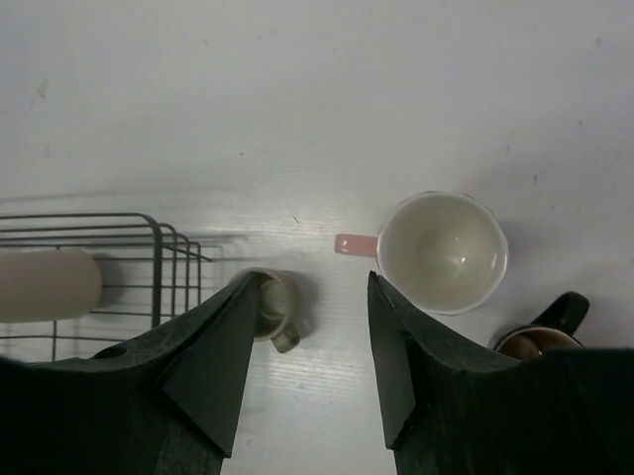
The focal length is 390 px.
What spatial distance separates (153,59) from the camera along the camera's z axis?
0.47 meters

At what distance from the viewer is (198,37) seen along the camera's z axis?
1.475 ft

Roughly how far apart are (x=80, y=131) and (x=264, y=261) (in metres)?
0.30

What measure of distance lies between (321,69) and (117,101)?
0.26 meters

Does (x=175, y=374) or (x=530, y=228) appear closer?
(x=175, y=374)

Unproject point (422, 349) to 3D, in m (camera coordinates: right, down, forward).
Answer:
(0.019, 0.023, 0.076)

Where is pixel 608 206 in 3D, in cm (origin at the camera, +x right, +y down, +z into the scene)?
(24.2, -2.5, 32.7)

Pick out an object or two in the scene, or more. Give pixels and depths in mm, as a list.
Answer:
- olive cup [269,307]: 391 mm
- pink mug [443,252]: 358 mm

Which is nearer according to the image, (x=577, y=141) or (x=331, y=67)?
(x=577, y=141)

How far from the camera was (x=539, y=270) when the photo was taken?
13.32 inches

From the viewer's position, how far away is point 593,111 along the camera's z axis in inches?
13.21

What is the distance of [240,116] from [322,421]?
330 mm

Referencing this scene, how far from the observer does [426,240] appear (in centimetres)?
35.1

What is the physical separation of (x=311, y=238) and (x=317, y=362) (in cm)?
12.3

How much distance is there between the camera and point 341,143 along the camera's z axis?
39.4 centimetres

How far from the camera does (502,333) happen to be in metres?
0.34

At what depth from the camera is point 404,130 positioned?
0.38 m

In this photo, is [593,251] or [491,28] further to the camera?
[491,28]
